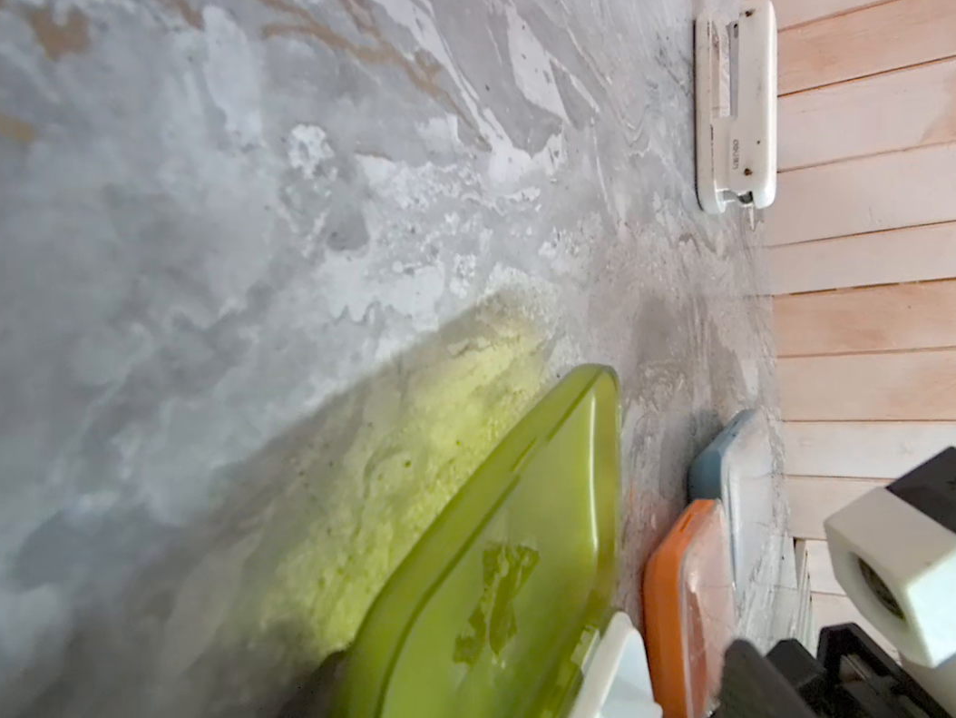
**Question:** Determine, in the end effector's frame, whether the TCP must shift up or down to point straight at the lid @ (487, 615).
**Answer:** down

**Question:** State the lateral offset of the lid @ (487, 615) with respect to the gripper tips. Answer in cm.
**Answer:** left 1.1 centimetres

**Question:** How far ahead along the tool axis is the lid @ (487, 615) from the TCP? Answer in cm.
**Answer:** 2.7 centimetres

